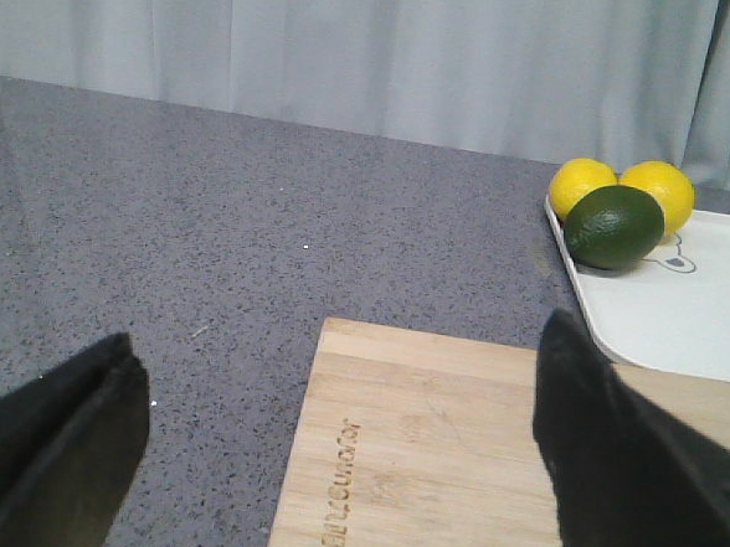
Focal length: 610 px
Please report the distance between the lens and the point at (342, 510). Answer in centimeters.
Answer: ~27.5 cm.
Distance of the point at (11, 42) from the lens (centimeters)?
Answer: ~70.9 cm.
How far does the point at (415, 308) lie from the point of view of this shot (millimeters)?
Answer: ~437 mm.
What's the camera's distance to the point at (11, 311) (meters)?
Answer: ~0.380 m.
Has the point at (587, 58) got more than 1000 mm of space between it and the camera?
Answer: No.
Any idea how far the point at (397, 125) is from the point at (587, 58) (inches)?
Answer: ~8.6 in.
